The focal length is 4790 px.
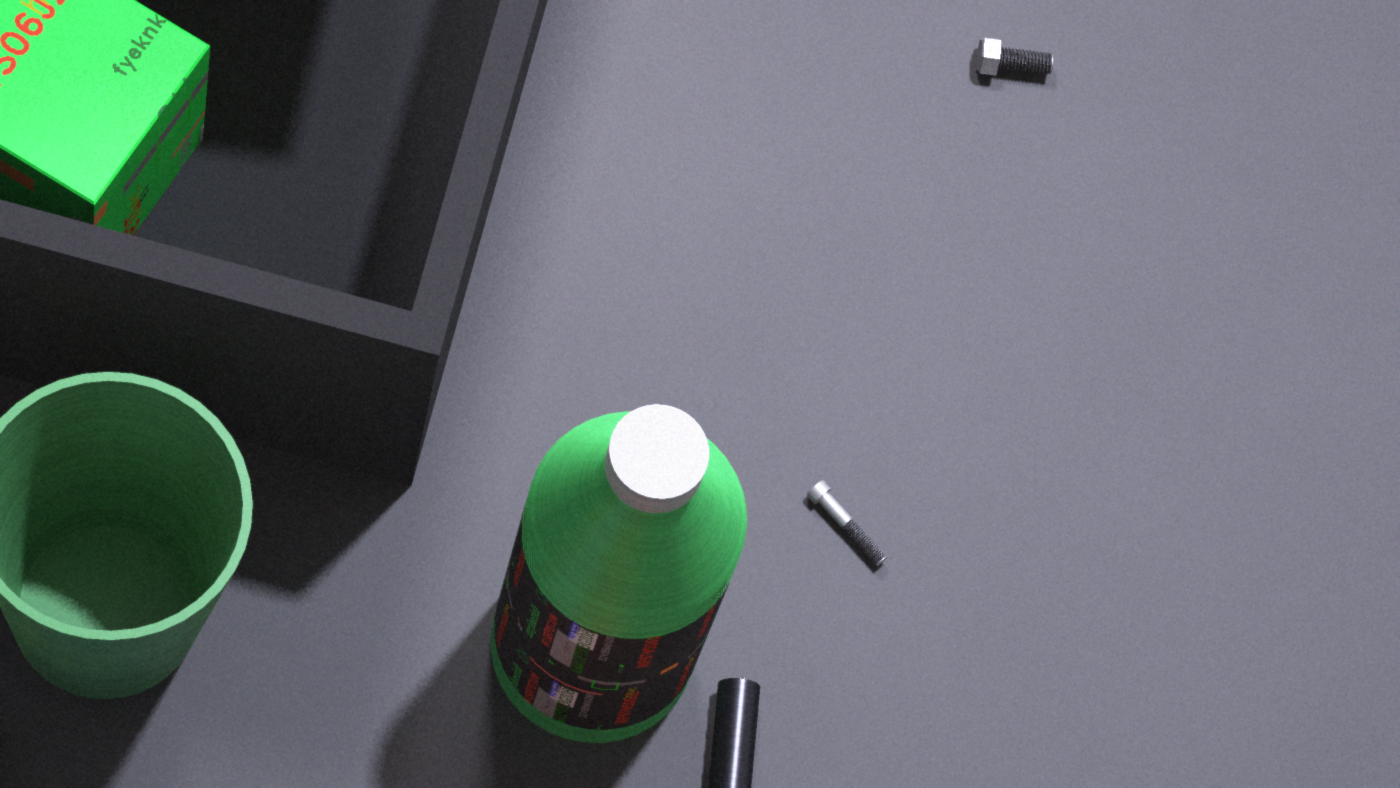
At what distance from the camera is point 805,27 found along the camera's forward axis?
5.574 ft

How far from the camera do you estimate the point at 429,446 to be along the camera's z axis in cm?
162.4

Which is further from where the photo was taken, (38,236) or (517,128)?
(517,128)

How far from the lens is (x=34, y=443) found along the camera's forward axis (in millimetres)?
1524

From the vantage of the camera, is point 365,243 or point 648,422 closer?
point 648,422

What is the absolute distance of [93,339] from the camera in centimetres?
156.3

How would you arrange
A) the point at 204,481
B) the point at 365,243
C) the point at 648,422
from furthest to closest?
the point at 365,243
the point at 204,481
the point at 648,422

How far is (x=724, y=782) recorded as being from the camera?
1.579m

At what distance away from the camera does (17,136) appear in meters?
1.559

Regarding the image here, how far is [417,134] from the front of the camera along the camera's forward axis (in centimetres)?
166.1

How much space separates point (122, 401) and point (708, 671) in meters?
0.225

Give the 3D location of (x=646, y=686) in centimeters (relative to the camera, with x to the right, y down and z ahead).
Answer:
(-1.7, 9.4, 154.2)

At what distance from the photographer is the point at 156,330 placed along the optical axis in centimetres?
154.3

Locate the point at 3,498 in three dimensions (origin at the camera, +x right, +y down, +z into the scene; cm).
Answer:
(-22.2, 3.3, 152.8)

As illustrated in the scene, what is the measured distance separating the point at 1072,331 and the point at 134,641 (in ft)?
1.215

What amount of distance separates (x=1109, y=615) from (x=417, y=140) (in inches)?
11.40

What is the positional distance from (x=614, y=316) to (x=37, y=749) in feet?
0.818
